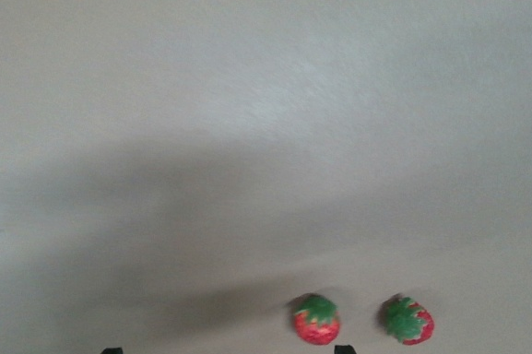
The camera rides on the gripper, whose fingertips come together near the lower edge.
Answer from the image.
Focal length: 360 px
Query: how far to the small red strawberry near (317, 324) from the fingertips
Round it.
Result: 0.09 m in a straight line.
